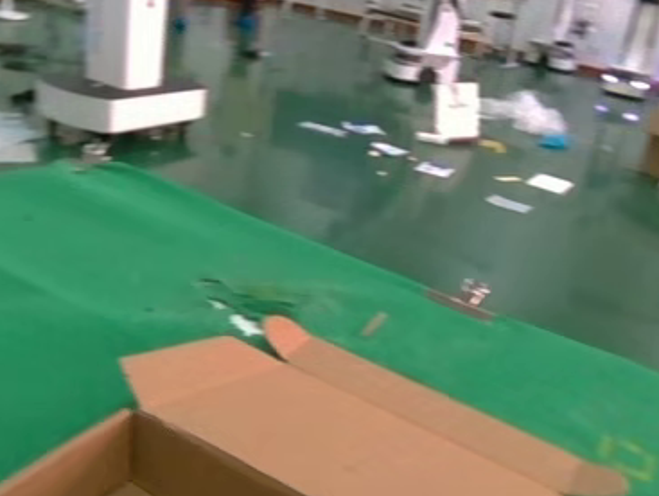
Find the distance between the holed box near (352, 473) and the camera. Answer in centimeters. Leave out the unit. 42.2
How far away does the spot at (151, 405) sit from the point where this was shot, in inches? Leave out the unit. 16.7
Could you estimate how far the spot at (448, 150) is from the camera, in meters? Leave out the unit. 3.849
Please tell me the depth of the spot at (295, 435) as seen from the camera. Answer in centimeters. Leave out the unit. 44.8
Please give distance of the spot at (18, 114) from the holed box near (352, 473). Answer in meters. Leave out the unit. 3.335
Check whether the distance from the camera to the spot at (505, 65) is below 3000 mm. No.
